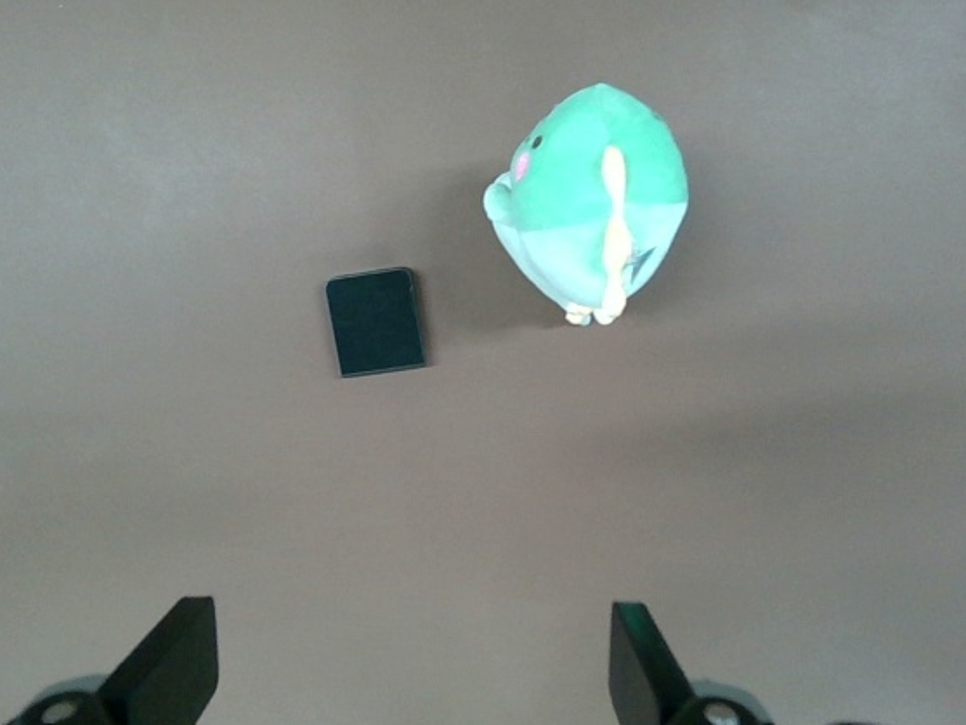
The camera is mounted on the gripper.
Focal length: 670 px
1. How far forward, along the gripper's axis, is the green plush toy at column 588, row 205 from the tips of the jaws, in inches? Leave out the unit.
8.6
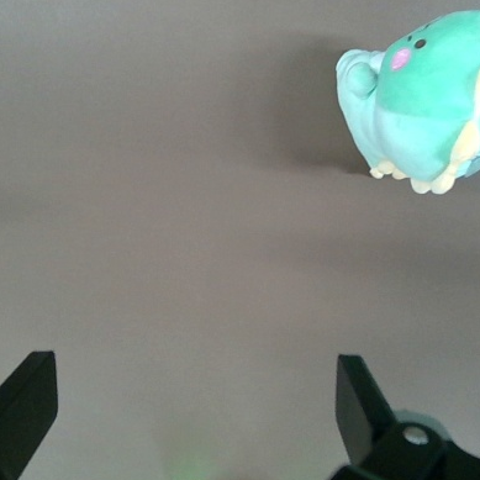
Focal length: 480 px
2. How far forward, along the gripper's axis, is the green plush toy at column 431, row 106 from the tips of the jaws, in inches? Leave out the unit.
6.9
